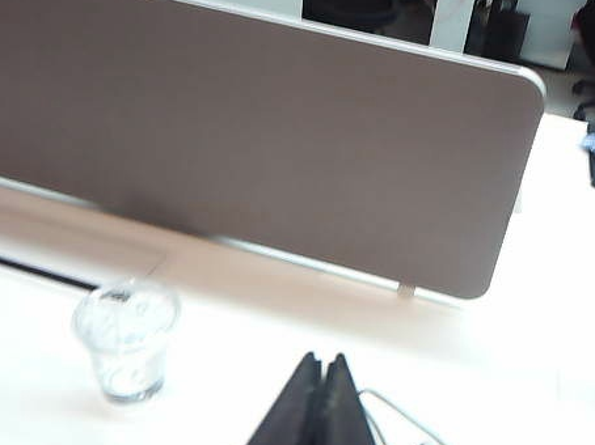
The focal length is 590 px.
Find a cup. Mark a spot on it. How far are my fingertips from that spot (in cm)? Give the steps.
Where the fingertips would meet: at (327, 379), depth ≈ 9.6 cm
Cup: at (123, 322), depth ≈ 55.8 cm
Ahead = object depth - fingertip depth = 55.8 - 9.6 = 46.2 cm
Right of the fingertips ≈ -23.3 cm
Down from the fingertips ≈ 12.6 cm
Total distance = √(ahead² + right² + down²) = √(46.2² + (-23.3)² + 12.6²) = 53.3 cm
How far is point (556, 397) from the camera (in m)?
0.688
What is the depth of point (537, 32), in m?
3.938
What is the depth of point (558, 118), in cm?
138.9
